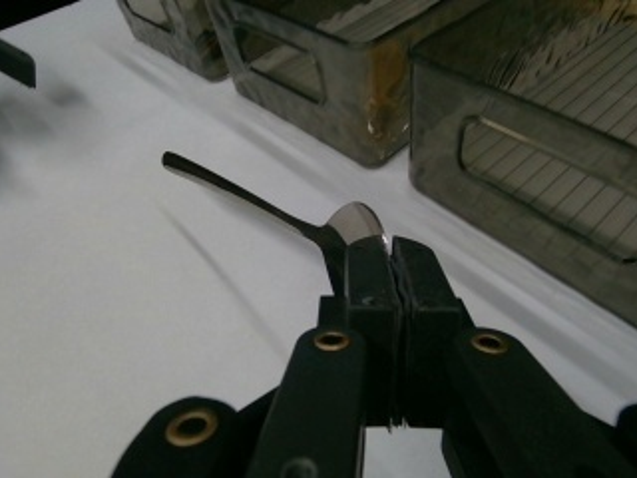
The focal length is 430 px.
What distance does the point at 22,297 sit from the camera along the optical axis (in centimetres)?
23.7

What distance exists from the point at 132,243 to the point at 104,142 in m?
0.117

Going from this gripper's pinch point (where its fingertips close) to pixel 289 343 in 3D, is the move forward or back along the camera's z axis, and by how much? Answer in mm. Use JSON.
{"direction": "forward", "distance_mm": 79}

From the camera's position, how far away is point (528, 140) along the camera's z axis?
0.515 ft

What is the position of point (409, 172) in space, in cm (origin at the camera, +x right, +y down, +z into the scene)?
(4.9, -3.6, 23.2)

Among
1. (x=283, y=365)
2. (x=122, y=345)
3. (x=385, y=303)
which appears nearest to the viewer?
(x=385, y=303)

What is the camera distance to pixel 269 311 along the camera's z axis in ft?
0.667

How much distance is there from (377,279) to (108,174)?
266 millimetres

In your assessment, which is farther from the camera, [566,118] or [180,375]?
[180,375]

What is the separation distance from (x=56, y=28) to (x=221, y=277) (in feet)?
1.408

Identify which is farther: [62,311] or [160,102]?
[160,102]

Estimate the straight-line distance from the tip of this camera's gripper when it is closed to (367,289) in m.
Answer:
0.033

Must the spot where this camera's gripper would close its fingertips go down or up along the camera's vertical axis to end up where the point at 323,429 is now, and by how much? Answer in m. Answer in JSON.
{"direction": "down", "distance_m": 0.016}

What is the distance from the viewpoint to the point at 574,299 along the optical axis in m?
0.182

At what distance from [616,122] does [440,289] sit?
0.239 meters

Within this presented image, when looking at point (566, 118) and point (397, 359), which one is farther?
point (566, 118)

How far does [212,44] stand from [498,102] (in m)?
0.246

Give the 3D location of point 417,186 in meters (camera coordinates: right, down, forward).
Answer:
(0.054, -0.029, 0.232)

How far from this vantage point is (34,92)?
394 millimetres

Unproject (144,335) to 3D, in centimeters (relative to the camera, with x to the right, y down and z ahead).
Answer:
(-8.1, 4.5, 20.7)

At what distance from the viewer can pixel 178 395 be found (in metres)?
0.185

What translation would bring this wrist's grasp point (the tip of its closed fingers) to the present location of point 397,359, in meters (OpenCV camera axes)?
(-0.001, 0.015, -0.035)

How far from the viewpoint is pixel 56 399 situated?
0.194 m

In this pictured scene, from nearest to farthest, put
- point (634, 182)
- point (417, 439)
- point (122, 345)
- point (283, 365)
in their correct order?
point (634, 182) → point (417, 439) → point (283, 365) → point (122, 345)

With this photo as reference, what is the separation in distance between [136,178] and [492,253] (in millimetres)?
224

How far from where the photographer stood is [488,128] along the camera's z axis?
6.65 inches

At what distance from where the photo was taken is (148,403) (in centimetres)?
18.5
